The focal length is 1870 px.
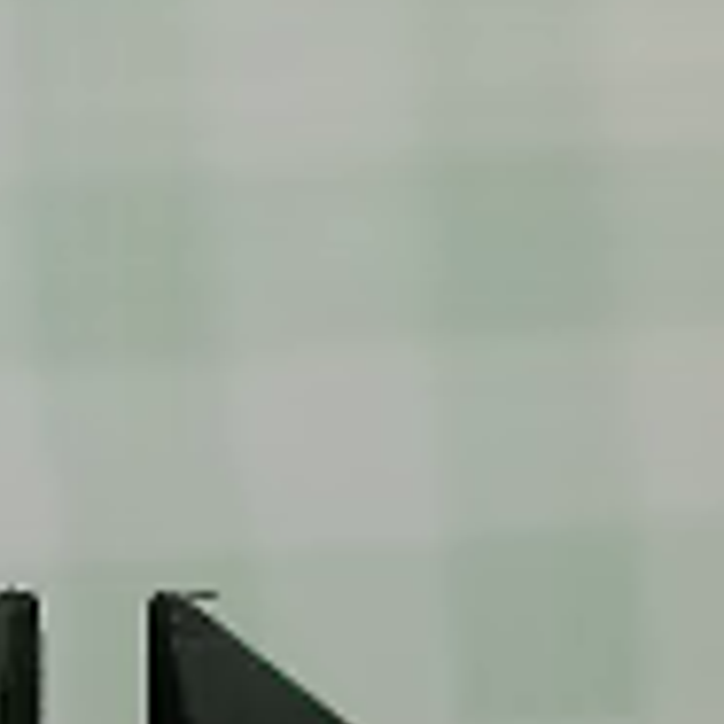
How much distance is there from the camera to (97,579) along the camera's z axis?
1.236ft

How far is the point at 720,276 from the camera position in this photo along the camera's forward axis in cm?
39.8

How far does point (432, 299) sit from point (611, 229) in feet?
0.13

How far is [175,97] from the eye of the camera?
0.38 meters

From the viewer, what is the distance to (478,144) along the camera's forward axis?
392mm

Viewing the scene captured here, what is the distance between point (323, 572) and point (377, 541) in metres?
0.01

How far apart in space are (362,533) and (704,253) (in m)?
0.09

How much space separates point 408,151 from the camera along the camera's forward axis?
0.39 meters

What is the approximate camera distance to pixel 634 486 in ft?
1.29

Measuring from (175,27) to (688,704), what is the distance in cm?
17.4

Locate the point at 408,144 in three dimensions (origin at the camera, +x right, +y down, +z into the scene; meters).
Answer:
(0.009, -0.045, 0.390)

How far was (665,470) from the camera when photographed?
1.295ft

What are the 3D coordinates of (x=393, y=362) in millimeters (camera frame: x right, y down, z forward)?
(6, 0, 387)

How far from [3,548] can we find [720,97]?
0.573ft

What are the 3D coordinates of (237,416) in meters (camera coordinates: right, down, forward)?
(-0.025, 0.011, 0.382)

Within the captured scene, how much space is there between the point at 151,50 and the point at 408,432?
0.310 ft

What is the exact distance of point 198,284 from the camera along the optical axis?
382mm

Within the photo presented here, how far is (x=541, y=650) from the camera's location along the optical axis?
1.276ft
